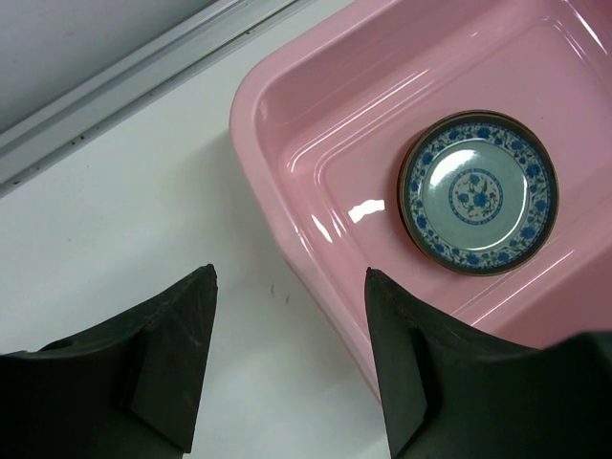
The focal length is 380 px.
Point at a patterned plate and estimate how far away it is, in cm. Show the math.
Position in the image: (479, 191)
Endpoints: (478, 111), (478, 274)
Size in pixels = 274 - 111 = 163 px
Real size ≈ 15.3 cm
Distance = focal length × real size / size in pixels = 380 × 15.3 / 163 = 35.7 cm
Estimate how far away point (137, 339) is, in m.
0.08
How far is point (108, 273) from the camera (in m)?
0.35
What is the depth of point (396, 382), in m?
0.10
